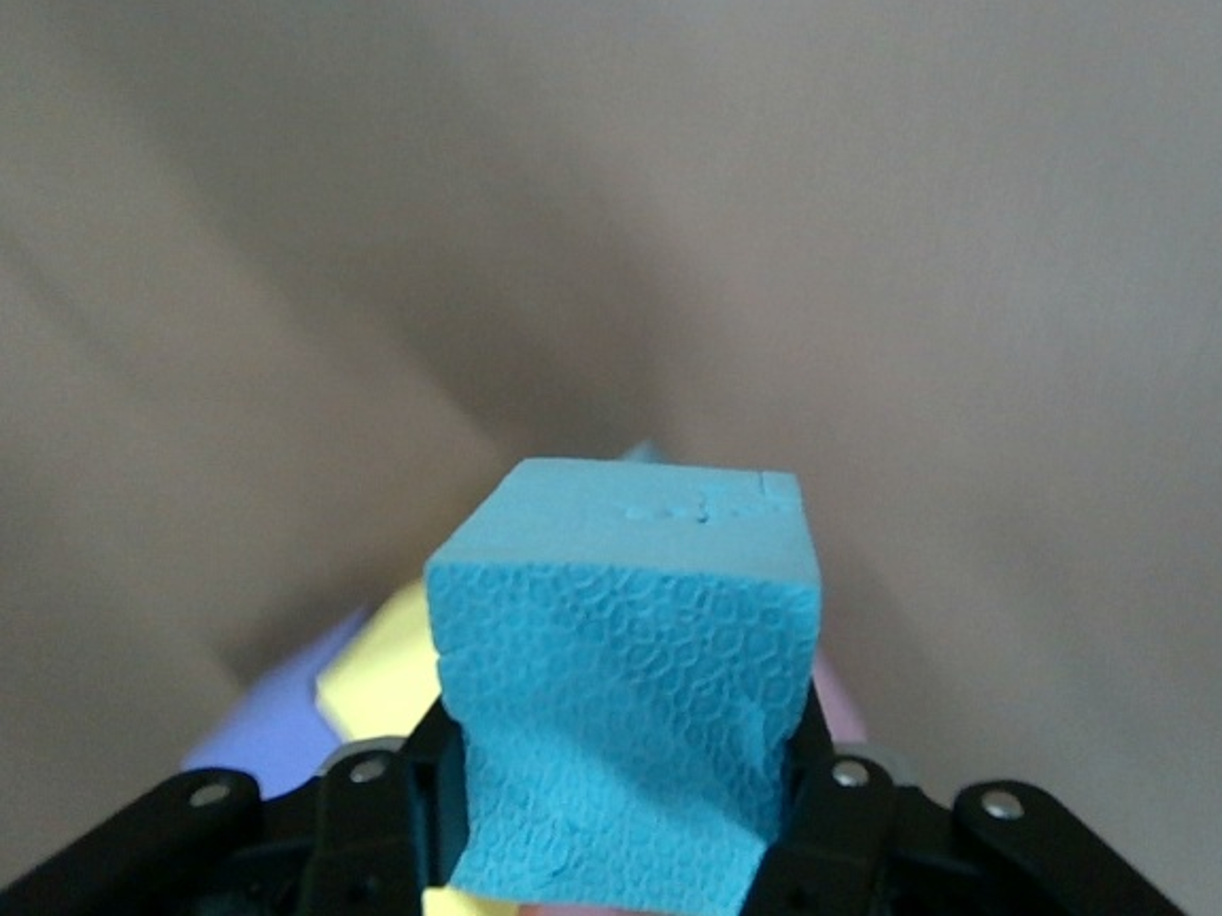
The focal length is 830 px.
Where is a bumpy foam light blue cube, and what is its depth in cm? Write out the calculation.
Position in the image: (625, 608)
Edge pixels: (441, 671), (803, 699)
Size in the image = sqrt((803 - 441)**2 + (699 - 671)**2) = 363 px
Actual size ~ 5.5 cm
Distance from the camera = focal length * actual size / size in the image = 830 * 5.5 / 363 = 12.6 cm
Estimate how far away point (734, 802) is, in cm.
12.6
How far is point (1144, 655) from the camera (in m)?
0.286
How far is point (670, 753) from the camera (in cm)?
12.5
